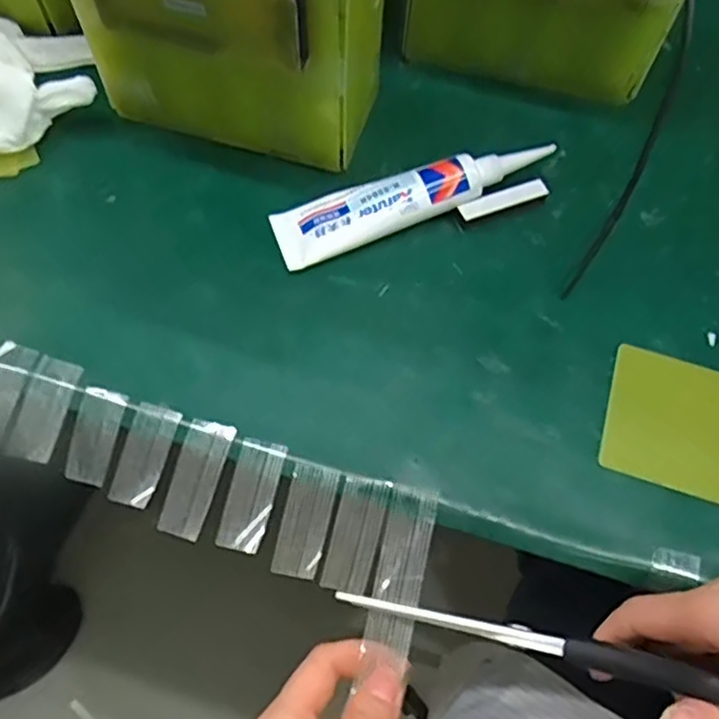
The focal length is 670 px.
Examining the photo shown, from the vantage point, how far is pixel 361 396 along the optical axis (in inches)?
12.44

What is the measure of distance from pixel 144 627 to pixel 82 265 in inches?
27.56

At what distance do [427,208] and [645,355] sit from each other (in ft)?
0.427

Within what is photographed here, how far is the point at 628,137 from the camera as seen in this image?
38.0 centimetres

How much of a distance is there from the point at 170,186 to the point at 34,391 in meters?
0.129

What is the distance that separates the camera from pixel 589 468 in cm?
30.5

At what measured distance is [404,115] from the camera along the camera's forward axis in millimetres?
389

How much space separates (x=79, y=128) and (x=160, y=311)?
132 millimetres

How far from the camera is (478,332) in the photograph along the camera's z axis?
330 millimetres

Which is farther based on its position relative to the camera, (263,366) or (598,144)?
(598,144)

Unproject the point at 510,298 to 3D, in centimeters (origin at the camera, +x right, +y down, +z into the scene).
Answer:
(7.7, -3.1, 34.1)

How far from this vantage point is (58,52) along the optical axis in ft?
1.300

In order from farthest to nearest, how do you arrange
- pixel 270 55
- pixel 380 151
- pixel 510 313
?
pixel 380 151 > pixel 510 313 > pixel 270 55

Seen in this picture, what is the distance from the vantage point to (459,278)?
34.3cm

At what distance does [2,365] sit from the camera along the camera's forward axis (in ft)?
1.009

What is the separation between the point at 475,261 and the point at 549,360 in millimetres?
65

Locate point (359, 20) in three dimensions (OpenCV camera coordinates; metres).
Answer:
(0.000, -0.163, 0.322)

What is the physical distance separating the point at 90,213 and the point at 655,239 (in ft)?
0.993

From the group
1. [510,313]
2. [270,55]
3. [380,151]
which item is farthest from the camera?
[380,151]

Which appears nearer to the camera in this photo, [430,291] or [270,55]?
[270,55]

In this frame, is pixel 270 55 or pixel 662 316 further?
pixel 662 316

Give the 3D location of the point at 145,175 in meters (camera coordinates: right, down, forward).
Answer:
(-0.116, -0.100, 0.363)

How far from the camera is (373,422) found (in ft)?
1.019
